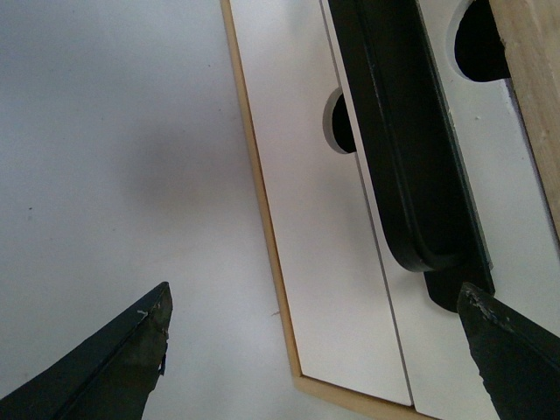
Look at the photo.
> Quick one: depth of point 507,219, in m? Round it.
0.13m
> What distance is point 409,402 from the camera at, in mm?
179mm
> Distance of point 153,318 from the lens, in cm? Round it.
9cm
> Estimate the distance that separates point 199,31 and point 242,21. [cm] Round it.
4cm
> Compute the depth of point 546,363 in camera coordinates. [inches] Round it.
3in
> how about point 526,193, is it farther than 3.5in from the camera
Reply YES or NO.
YES
